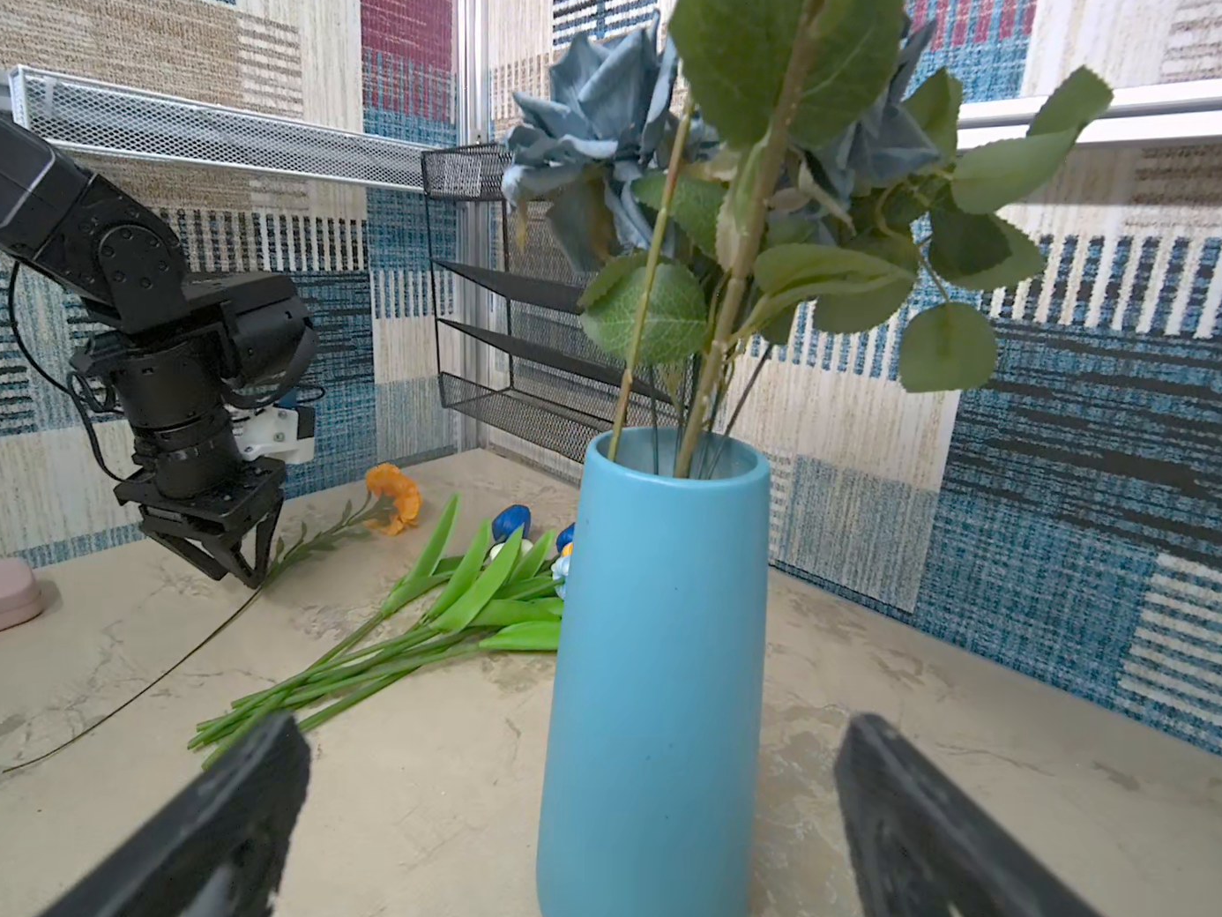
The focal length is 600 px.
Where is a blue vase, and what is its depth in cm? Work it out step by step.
Location: (644, 861)
Opposite edges: (555, 686), (761, 700)
Span in the image = √((761 − 555)² + (700 − 686)²) = 206 px
True span ≈ 8.1 cm
Distance from the camera = focal length × true span / span in the image = 600 × 8.1 / 206 = 23.6 cm
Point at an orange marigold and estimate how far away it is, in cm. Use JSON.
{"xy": [384, 480], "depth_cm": 64.5}
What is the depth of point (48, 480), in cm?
60.1
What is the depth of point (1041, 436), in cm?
46.9
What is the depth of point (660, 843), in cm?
22.8
